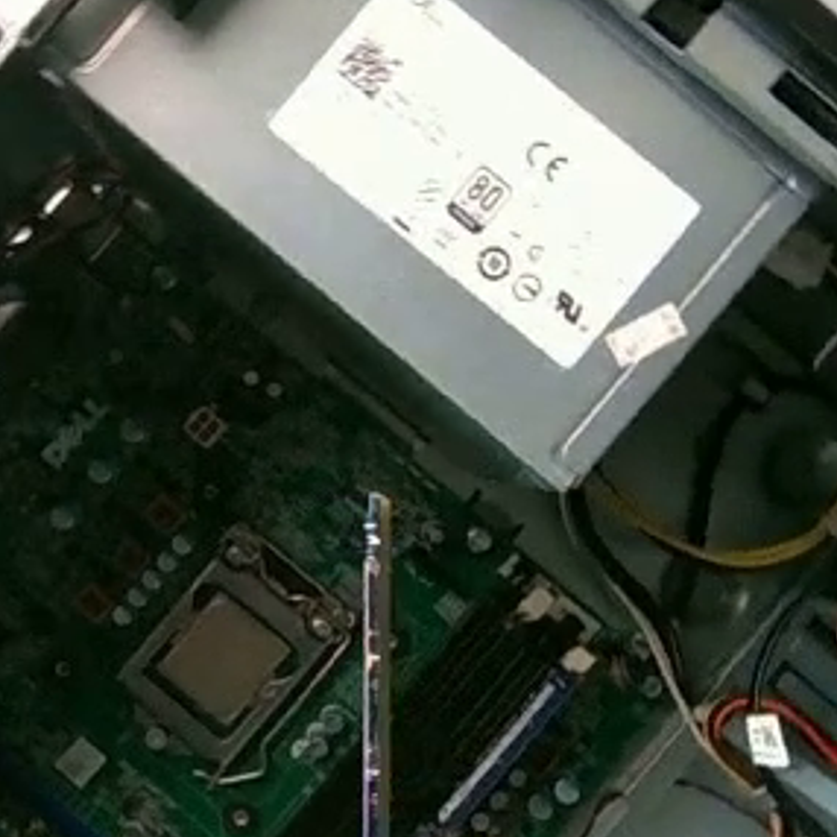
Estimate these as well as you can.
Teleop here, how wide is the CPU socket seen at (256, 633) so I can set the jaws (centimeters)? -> 6.5 centimeters
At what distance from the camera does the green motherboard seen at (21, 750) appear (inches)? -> 14.8 inches
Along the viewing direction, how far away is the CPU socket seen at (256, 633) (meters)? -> 0.370 meters
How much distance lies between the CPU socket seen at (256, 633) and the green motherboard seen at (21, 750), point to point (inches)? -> 3.4 inches
